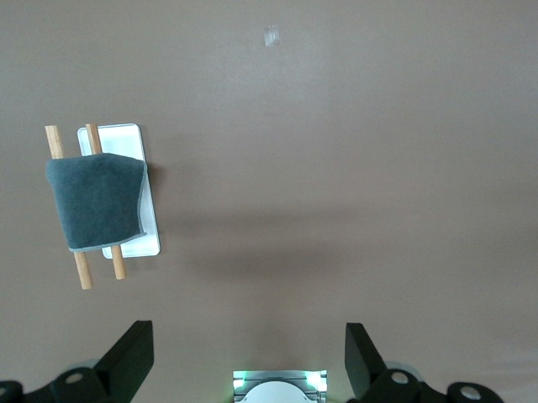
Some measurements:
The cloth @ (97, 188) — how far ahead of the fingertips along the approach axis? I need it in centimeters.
Approximately 31.2 centimeters.

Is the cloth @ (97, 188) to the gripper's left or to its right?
I'm going with left.

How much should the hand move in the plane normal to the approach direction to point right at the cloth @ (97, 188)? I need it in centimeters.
Shift 24.2 centimeters left and 5.9 centimeters up.

